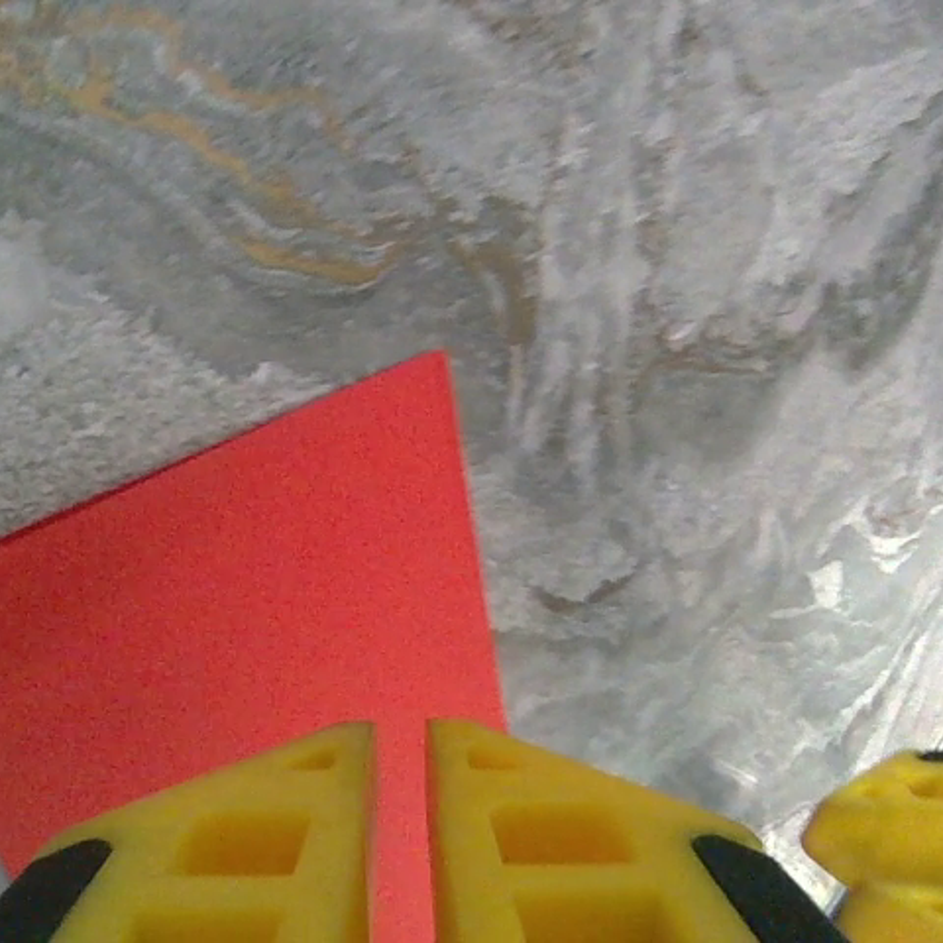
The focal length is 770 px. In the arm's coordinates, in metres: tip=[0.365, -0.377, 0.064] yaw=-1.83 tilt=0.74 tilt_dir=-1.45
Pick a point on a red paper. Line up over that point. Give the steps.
Red paper: at (279, 588)
Going straight down, the gripper lands at: (223, 648)
Gap right in the image ~ 0.012 m
Gap up in the image ~ 0.007 m
Image right, in the arm's axes = (cos(yaw), sin(yaw)) = (cos(-1.83), sin(-1.83)) = (-0.256, -0.967)
Image up, in the arm's axes = (-sin(yaw), cos(yaw)) = (0.967, -0.256)
Move = gap right * image right + gap up * image up = 0.012 * (-0.256, -0.967) + 0.007 * (0.967, -0.256) = (0.004, -0.013) m
New position = tip + move = (0.365, -0.377) + (0.004, -0.013) = (0.369, -0.390) m
Length of the move = sqrt(0.004**2 + (-0.013)**2) = 0.014 m
Lined up before moving (within 0.02 m)? 0.014 < 0.02, so yes
